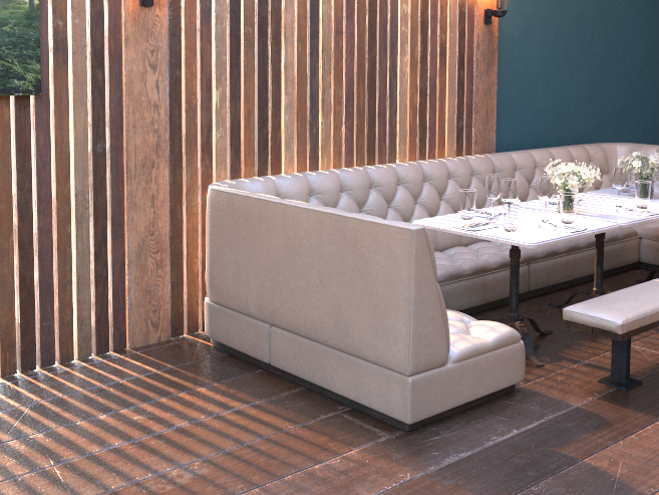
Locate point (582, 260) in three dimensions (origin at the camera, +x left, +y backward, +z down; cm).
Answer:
(-173, -607, 9)

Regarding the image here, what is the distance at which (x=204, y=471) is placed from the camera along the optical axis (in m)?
3.44

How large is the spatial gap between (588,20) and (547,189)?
3120 millimetres

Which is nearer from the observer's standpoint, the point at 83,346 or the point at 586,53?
the point at 83,346

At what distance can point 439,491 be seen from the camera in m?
3.28

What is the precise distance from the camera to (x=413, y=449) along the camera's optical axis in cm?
362

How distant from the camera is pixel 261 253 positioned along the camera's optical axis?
4.36 m

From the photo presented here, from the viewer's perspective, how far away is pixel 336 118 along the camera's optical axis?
5489 mm

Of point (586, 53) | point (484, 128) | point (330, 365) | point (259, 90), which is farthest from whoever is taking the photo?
point (586, 53)

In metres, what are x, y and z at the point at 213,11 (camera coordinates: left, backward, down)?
(0.65, -4.81, -1.30)

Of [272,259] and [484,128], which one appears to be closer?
[272,259]

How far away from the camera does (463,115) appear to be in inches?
246

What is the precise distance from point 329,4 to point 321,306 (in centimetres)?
214

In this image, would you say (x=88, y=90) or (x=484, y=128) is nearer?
(x=88, y=90)

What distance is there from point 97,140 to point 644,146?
454 cm

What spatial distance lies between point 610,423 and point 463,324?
2.48ft

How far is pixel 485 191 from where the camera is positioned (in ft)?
15.5

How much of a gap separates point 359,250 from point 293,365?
76cm

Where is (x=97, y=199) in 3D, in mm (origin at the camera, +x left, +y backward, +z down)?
(1174, -4547, -247)

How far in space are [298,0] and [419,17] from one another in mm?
1052

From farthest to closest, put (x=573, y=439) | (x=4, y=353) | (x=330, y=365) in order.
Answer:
1. (x=4, y=353)
2. (x=330, y=365)
3. (x=573, y=439)

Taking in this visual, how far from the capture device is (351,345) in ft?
12.9

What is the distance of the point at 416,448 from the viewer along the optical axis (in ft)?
11.9
